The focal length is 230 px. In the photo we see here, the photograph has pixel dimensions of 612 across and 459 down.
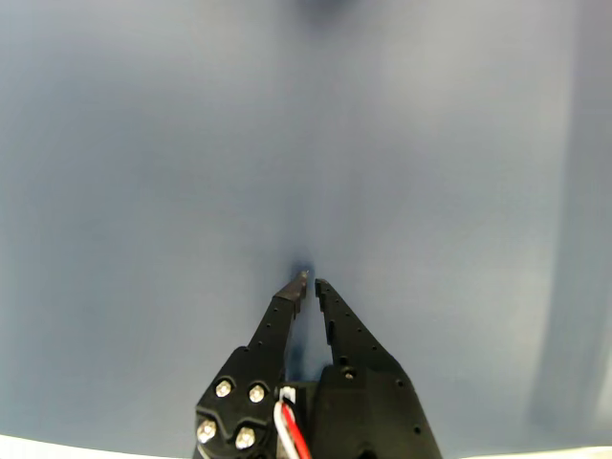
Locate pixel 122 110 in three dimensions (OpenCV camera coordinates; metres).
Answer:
(-0.118, -0.080, 0.157)

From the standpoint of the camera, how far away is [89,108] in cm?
15.7

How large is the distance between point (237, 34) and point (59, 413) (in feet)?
0.96

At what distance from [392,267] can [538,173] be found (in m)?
0.12

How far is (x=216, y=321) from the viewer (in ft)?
0.53

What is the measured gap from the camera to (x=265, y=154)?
0.16 metres

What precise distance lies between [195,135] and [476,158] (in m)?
0.19

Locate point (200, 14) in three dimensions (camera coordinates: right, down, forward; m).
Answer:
(-0.066, -0.142, 0.154)

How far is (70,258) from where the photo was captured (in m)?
0.16

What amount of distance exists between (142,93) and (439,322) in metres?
0.25

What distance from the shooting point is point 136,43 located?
0.15 m

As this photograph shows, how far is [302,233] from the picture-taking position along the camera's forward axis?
0.16 meters

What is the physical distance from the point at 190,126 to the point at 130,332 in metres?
0.15

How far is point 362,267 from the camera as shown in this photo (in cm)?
15.9

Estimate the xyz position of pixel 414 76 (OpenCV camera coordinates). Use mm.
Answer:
(76, -100, 154)

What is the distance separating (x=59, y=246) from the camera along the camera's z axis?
0.528 ft

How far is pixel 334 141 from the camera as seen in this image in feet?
0.51

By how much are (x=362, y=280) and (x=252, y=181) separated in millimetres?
100
